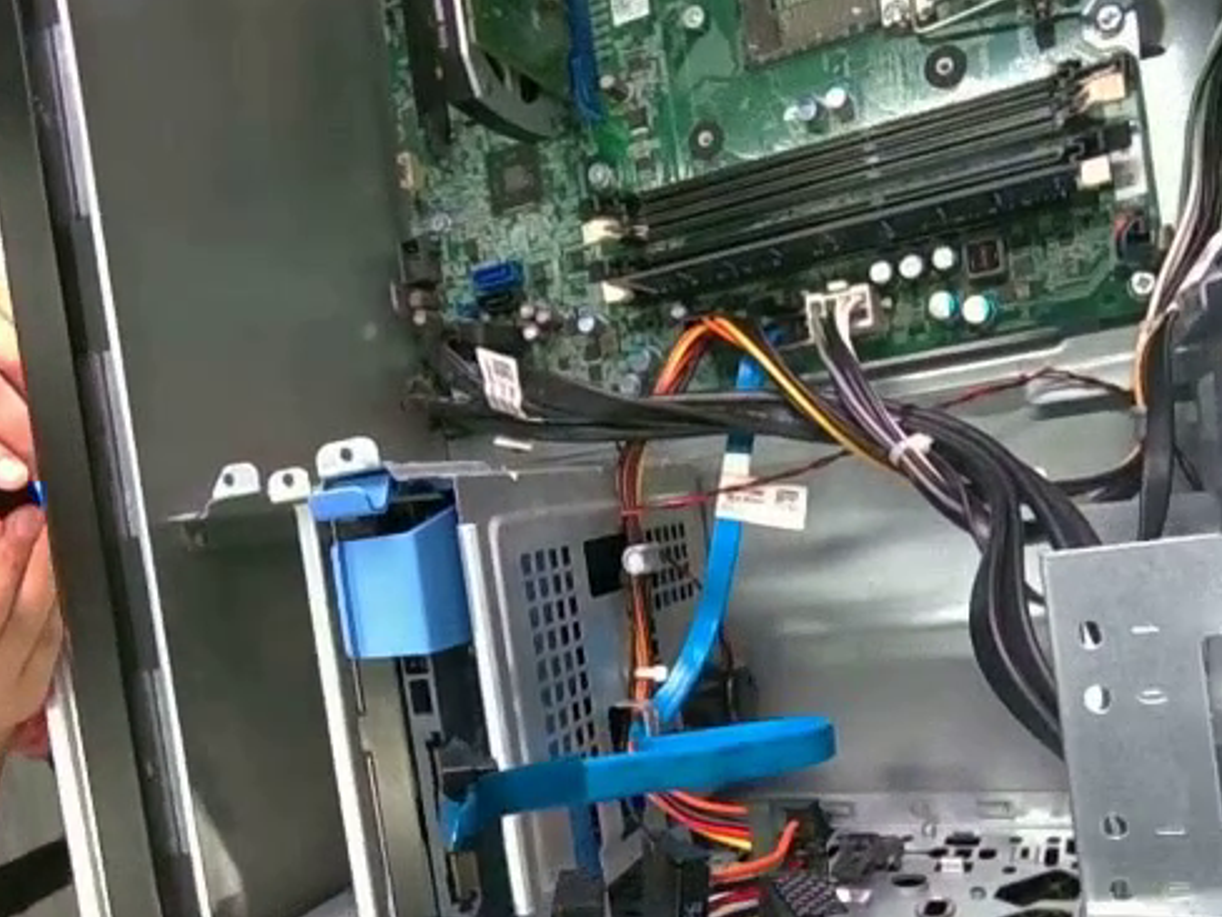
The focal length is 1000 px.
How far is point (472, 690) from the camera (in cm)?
22.4
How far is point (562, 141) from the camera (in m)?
0.34
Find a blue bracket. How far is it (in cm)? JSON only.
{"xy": [697, 760], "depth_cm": 17.7}
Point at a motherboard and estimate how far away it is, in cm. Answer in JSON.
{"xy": [870, 121], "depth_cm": 29.8}
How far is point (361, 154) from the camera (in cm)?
35.4
